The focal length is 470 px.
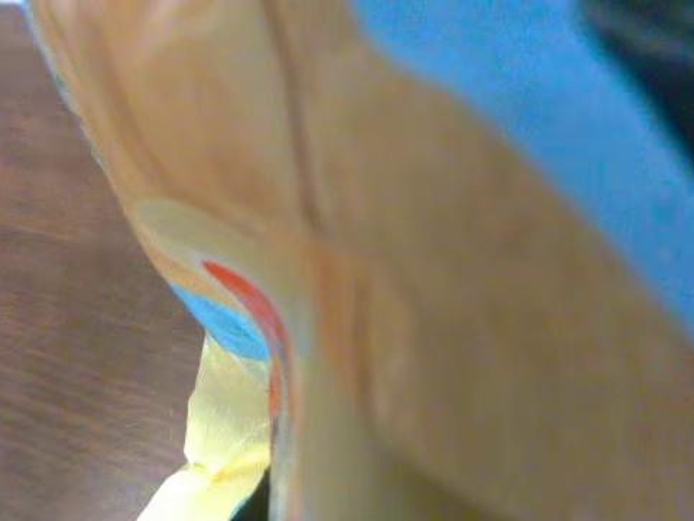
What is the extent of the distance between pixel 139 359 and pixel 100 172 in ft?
0.37

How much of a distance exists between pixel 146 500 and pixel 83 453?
1.57 inches

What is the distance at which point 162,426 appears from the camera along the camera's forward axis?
21.8 cm

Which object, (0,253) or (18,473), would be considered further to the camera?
(0,253)

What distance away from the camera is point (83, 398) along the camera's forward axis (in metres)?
0.23

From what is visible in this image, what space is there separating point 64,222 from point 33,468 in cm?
12.6

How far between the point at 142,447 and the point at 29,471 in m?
0.06

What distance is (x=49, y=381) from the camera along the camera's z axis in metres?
0.23

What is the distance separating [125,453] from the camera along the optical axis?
0.712ft

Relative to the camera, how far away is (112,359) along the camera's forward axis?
9.14 inches

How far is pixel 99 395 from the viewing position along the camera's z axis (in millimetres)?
228

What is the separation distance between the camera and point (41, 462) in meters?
0.22

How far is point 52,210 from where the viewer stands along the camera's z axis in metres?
0.27

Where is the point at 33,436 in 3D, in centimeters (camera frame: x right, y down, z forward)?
(-15.2, 8.5, 22.8)

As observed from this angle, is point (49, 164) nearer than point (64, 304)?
No

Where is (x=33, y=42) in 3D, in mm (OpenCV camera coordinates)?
(-206, -144, 308)

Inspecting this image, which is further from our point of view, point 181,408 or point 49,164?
point 49,164

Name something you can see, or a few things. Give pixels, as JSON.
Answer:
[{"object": "packet", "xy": [473, 291]}]
